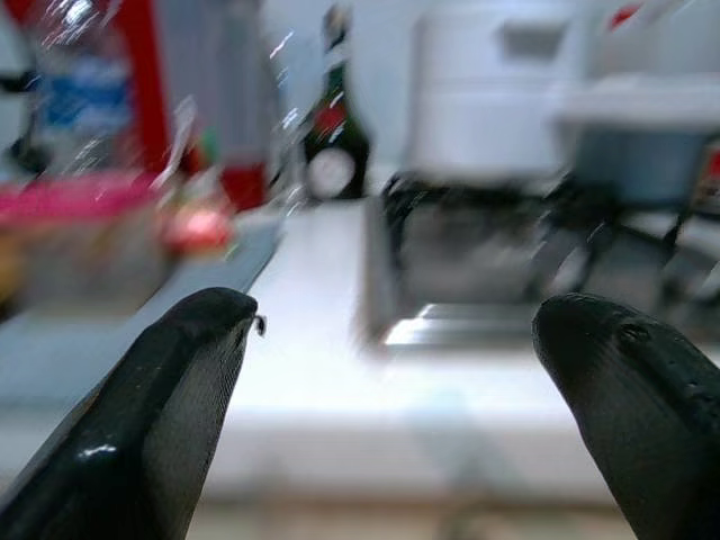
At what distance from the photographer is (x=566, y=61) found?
0.443 m

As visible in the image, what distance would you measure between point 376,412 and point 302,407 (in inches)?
1.23

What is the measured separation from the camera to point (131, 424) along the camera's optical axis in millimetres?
58

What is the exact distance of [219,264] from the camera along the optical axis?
0.328 meters

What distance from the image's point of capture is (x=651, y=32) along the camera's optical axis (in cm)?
45.5

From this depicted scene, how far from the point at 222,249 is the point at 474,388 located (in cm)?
23.1

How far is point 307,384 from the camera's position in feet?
0.637

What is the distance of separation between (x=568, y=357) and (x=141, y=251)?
0.241 m

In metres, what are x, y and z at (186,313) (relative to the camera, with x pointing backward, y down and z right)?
(-0.081, 0.009, -0.031)

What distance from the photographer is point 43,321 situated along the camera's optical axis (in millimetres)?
245

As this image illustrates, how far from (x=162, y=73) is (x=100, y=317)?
23.0 centimetres

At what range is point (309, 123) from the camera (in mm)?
575

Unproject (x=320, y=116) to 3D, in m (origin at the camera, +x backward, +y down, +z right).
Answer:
(-0.574, -0.189, -0.049)

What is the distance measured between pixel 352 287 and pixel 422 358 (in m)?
0.105

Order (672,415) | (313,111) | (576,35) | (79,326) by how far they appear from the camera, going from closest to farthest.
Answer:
(672,415) → (79,326) → (576,35) → (313,111)

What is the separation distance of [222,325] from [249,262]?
10.25 inches

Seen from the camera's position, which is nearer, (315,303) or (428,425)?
(428,425)

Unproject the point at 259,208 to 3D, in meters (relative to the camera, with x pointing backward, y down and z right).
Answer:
(-0.518, -0.065, -0.114)

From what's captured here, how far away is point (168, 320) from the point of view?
78 mm

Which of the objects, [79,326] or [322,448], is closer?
[322,448]

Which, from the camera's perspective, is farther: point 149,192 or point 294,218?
point 294,218

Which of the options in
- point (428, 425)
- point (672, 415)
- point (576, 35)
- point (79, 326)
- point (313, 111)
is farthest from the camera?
point (313, 111)

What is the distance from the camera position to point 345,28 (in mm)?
552
